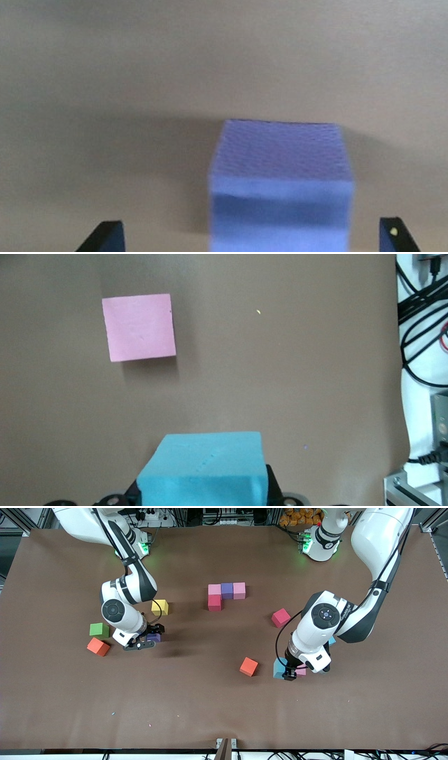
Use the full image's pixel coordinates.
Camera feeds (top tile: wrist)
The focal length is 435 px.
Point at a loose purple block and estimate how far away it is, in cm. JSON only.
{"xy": [279, 227], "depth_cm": 17.9}
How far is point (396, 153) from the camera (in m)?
0.229
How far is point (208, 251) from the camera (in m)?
0.245
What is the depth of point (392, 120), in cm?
22.4
